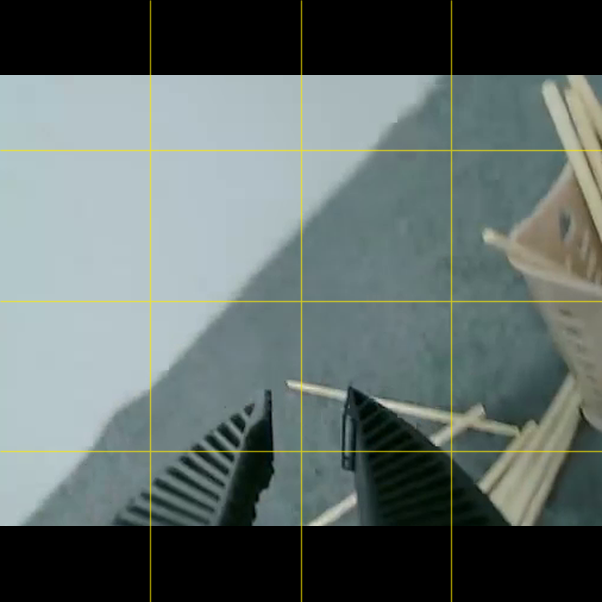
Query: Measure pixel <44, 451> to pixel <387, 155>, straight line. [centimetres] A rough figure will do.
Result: In the real scene, pixel <44, 451> and pixel <387, 155> are separated by 41 centimetres, point to point.
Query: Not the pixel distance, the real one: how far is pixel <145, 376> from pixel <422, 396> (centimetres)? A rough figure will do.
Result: Taking depth into account, pixel <145, 376> and pixel <422, 396> are 30 centimetres apart.
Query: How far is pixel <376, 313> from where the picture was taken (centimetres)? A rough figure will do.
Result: The z-distance from the camera to pixel <376, 313> is 38 centimetres.
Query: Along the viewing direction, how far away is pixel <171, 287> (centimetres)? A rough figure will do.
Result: The camera's distance to pixel <171, 287> comes out to 54 centimetres.
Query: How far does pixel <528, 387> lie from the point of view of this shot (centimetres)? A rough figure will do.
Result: In camera coordinates, pixel <528, 387> has a depth of 32 centimetres.
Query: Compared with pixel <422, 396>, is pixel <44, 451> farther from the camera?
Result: yes
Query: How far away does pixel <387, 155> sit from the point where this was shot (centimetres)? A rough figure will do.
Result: Pixel <387, 155> sits 47 centimetres from the camera.
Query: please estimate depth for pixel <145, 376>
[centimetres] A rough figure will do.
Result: The estimated depth of pixel <145, 376> from the camera is 53 centimetres.
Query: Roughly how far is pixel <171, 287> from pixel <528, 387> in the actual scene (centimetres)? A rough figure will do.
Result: The real-world distance between pixel <171, 287> and pixel <528, 387> is approximately 35 centimetres.
